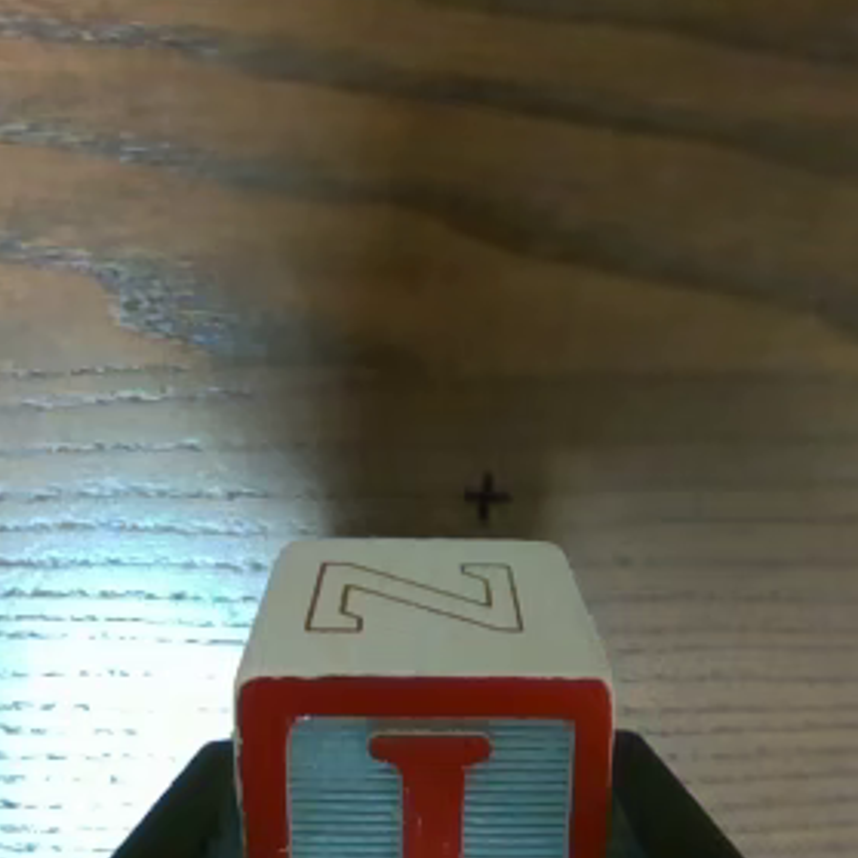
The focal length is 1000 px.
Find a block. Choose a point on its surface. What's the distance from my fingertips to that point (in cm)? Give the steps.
Where the fingertips would meet: at (403, 817), depth ≈ 9.5 cm
Block: at (425, 684), depth ≈ 7.7 cm
Forward = object depth - fingertip depth = 7.7 - 9.5 = -1.8 cm
Right of the fingertips ≈ 0.2 cm
Down from the fingertips ≈ -1.7 cm
Distance = √(forward² + right² + down²) = √((-1.8)² + 0.2² + (-1.7)²) = 2.5 cm
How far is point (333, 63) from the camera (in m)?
0.123
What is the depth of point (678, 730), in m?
0.141
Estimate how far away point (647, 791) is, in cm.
8.3
